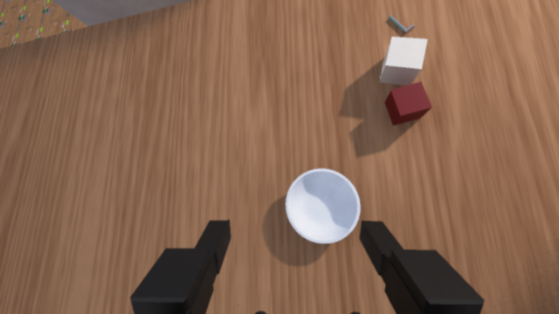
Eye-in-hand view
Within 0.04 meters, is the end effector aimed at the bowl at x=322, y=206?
No

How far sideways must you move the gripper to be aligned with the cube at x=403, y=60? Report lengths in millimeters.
Lining my fingers up with the cube at x=403, y=60 takes a sideways move of 130 millimeters right.

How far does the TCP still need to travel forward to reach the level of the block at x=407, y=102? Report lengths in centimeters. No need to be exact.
Only counting the approach direction, the block at x=407, y=102 is forward of the fingertip plane by 13 centimeters.

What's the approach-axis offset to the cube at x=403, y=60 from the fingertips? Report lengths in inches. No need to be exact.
Measured along the approach axis, the fingertips are short of the cube at x=403, y=60 by 6 inches.

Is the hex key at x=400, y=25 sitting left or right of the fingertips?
To grasp the hex key at x=400, y=25, the jaws have to slide right.

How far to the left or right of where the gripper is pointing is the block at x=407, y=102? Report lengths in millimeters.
In the left-right direction, the block at x=407, y=102 is displaced from the claw by 132 millimeters right.

